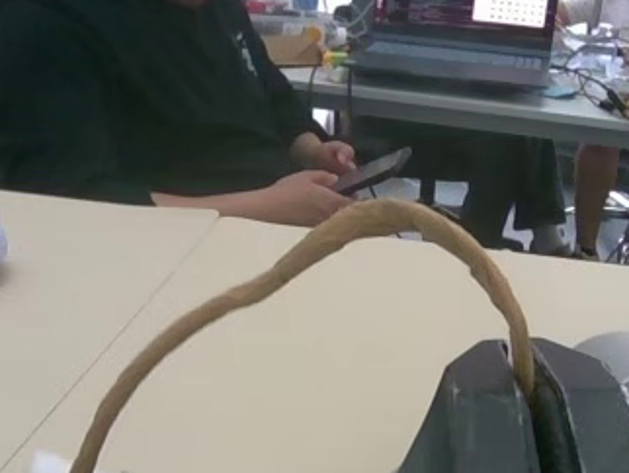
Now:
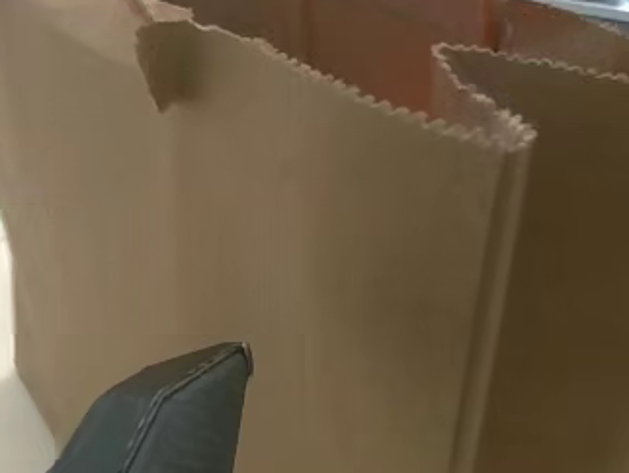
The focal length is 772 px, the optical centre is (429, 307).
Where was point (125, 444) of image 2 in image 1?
on the gripper
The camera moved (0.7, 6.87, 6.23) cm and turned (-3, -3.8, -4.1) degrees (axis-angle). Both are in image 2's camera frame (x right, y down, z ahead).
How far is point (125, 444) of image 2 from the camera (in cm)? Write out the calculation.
Same point in image 1: it moves with the camera, so can't triangulate
Depth by eye ≈ 6.8 cm
